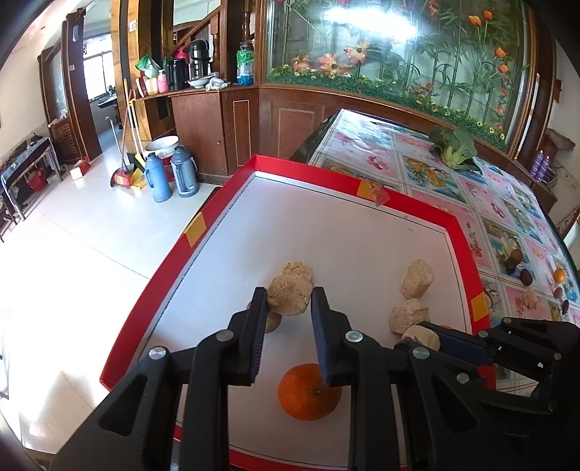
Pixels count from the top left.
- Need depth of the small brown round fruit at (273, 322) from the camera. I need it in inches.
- 5.0 in
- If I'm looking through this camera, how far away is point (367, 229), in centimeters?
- 21.7 cm
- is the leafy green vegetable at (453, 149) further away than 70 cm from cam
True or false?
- false
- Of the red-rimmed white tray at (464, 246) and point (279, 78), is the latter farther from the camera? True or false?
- true
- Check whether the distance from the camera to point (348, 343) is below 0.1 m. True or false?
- true
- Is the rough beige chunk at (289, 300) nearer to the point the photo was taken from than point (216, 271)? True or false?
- true
